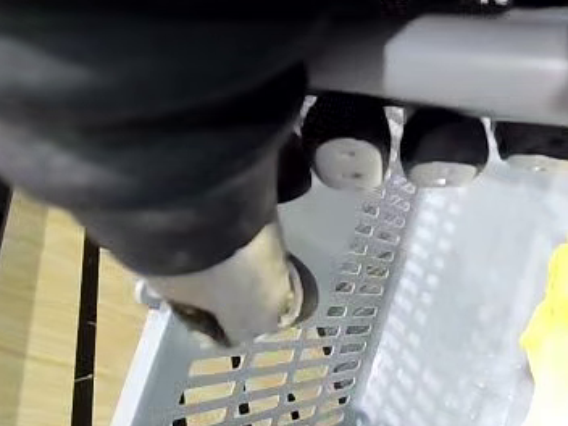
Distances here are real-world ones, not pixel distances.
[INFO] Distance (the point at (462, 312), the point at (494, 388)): 0.052 metres
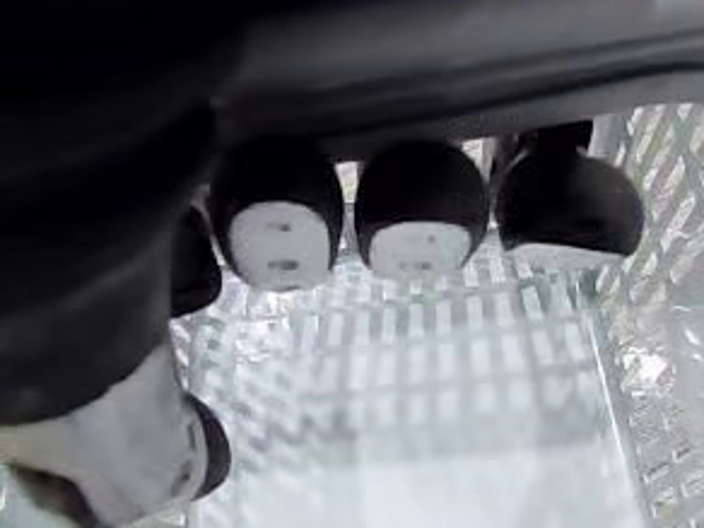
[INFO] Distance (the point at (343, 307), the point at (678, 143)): 0.189 metres
